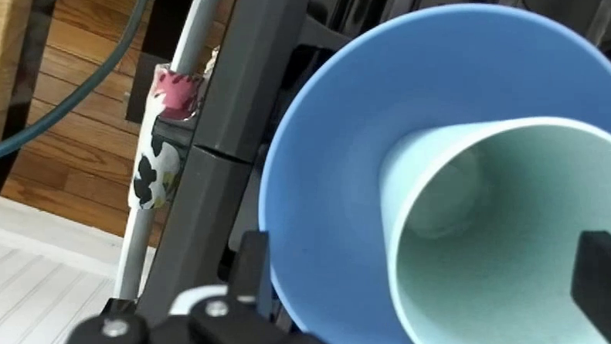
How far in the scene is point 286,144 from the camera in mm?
246

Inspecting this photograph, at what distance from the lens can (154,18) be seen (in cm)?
103.1

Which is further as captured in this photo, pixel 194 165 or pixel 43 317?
pixel 43 317

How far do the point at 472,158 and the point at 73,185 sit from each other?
1.105 metres

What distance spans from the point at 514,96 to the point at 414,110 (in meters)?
0.048

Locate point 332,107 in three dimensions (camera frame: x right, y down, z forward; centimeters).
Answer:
(1.2, -2.9, 25.8)

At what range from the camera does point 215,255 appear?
1.015 feet

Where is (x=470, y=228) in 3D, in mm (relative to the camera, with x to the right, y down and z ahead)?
(89, 31, 304)

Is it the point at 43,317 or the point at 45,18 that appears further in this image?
the point at 43,317

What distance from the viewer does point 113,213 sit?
1249 millimetres

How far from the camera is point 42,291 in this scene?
97.4 centimetres

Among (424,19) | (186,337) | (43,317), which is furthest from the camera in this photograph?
(43,317)

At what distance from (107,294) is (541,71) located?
95.5cm

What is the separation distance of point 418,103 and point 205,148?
0.113 m

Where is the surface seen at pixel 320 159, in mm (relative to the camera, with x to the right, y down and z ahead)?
(8, -6, 277)

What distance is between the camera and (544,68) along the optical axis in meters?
0.243

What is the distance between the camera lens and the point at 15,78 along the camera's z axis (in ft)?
1.371

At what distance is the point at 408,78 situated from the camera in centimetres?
26.7

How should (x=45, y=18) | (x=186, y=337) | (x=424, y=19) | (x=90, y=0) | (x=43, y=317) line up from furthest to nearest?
1. (x=90, y=0)
2. (x=43, y=317)
3. (x=45, y=18)
4. (x=424, y=19)
5. (x=186, y=337)

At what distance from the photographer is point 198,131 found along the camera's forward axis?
0.977 feet

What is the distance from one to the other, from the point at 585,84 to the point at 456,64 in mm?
55

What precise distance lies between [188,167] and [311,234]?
0.254 ft

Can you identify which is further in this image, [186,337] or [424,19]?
[424,19]
